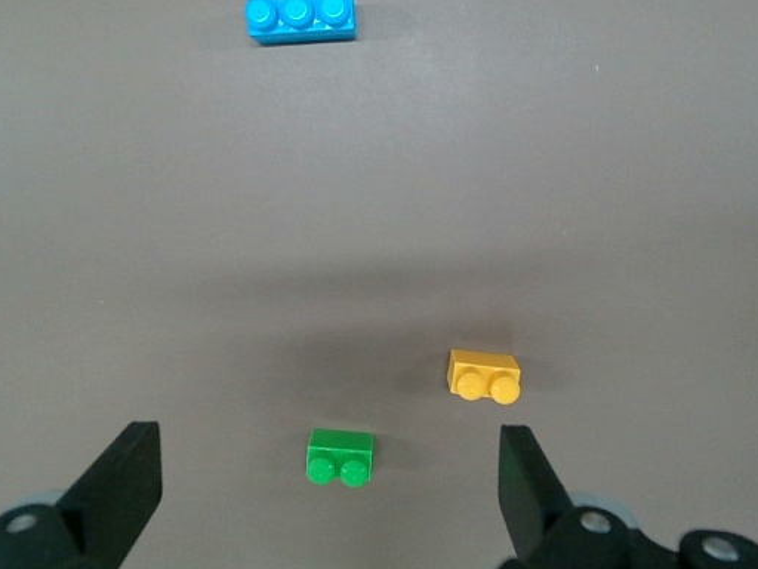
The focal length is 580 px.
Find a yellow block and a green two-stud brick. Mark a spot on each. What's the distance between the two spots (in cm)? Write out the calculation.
Yellow block: at (477, 375), depth ≈ 52.6 cm
Green two-stud brick: at (339, 454), depth ≈ 55.0 cm
Offset across the image ≈ 15.2 cm
Depth offset = 55.0 - 52.6 = 2.4 cm
Straight-line distance = sqrt(offset across the image^2 + depth offset^2) = sqrt(15.2^2 + 2.4^2) = 15.4 cm
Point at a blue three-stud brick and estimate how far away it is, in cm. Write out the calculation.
Pixel: (299, 17)
Opposite edges: (246, 21), (354, 14)
Size in the image = sqrt((354 - 246)^2 + (21 - 14)^2) = 108 px
Real size ≈ 9.1 cm
Distance = focal length * real size / size in the image = 580 * 9.1 / 108 = 48.9 cm
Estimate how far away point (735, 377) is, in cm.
56.7
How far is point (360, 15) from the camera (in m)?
0.529
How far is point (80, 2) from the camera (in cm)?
53.3
